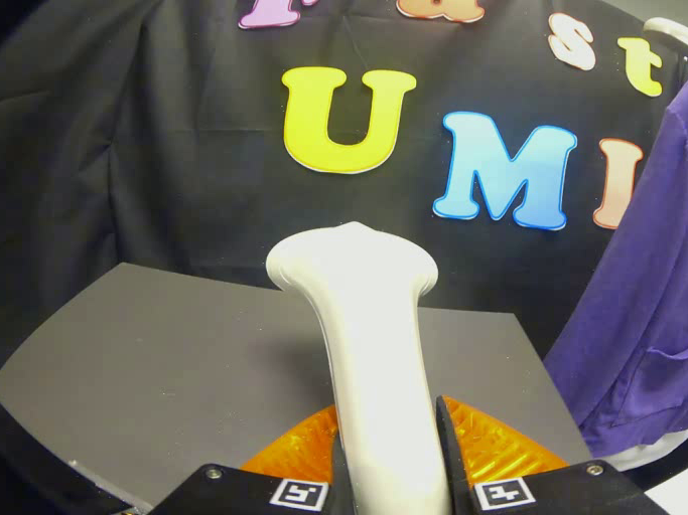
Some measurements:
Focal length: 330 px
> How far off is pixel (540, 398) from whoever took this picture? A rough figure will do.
22 cm.
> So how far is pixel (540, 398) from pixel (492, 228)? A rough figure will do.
61 cm.
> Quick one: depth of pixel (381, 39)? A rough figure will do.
62 cm.
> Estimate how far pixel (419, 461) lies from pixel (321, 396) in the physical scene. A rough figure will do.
16 cm.
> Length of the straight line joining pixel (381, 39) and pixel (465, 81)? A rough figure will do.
24 cm.
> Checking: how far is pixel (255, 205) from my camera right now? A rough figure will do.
76 cm.
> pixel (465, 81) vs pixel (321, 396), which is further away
Pixel (465, 81).
